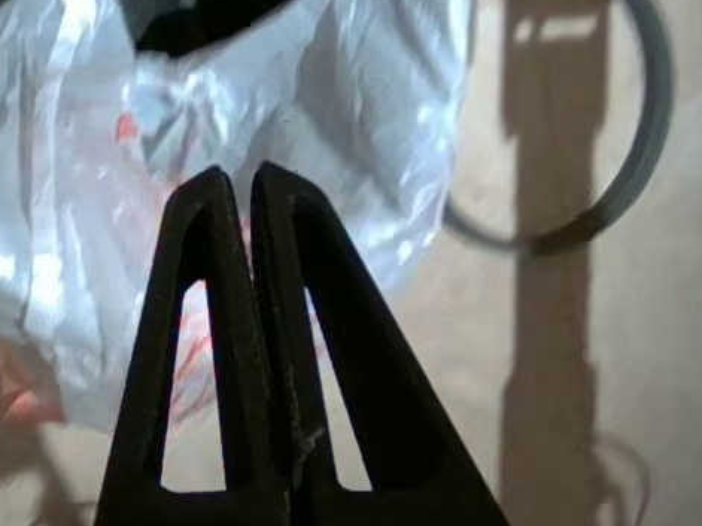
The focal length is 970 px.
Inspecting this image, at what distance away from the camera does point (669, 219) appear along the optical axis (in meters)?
0.91

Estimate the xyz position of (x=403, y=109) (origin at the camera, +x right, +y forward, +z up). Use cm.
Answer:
(2.1, 45.3, 7.0)

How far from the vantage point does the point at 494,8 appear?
30.86 inches

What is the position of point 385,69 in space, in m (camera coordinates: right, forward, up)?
(0.013, 0.454, 0.089)

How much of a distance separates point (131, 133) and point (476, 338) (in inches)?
18.78

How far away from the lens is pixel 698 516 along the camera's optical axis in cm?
102.0

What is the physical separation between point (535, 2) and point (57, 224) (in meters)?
0.51

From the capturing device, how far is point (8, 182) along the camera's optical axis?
1.353ft

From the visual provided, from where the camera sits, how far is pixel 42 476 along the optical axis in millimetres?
713

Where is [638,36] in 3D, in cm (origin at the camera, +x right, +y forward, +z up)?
(22.7, 85.0, 18.6)

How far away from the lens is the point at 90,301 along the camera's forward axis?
0.42m

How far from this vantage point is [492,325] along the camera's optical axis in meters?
0.87

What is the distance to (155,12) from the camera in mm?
664

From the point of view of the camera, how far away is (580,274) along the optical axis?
2.924 feet

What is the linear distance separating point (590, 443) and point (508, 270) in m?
0.20
